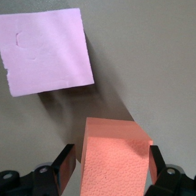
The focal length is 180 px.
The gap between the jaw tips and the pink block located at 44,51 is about 11 cm.
